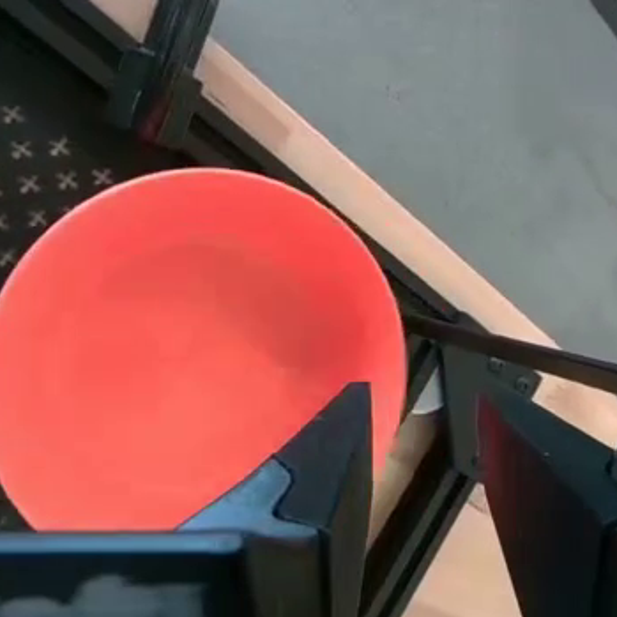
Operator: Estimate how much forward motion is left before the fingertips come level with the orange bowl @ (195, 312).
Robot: 7.7 cm
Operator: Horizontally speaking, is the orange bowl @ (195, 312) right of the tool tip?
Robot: no
